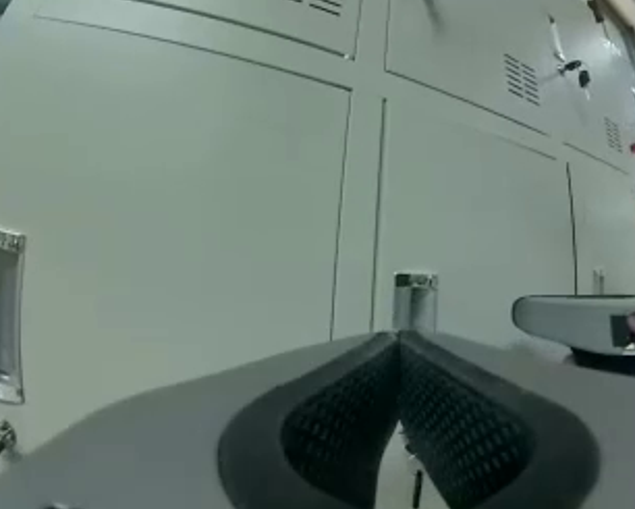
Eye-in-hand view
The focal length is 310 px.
Depth of the surface at [559, 316] from the viewer in millimetres? 164mm
Say the depth of the surface at [133, 302]. Give it in millimetres. 193mm
Would you say the surface at [316, 310] is behind the surface at [530, 13], depth-wise, from the camera's view? Reply YES or NO. NO
Give the depth of the surface at [544, 188] relative to the camera. Give it in millimetres. 304mm
Give the 3D distance separating the surface at [316, 310] and the surface at [133, 302]. Give it in millimetres. 117mm
If you stretched a string from the surface at [544, 188] straight to the surface at [530, 13], how long would it be in millimetres? 307mm
From where this photo was taken, how far away is the surface at [397, 244] in millimetres? 244mm
